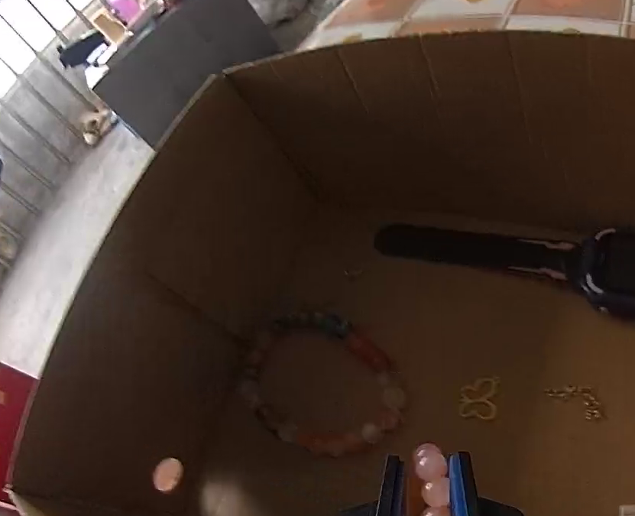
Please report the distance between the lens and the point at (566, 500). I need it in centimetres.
Around 14.2 centimetres
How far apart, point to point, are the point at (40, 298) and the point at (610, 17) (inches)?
Around 76.5 inches
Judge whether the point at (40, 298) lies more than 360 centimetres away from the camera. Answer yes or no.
No
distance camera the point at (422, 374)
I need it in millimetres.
Around 203 millimetres
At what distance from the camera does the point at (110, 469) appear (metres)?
Around 0.194 metres
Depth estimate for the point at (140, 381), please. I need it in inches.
Around 8.3 inches
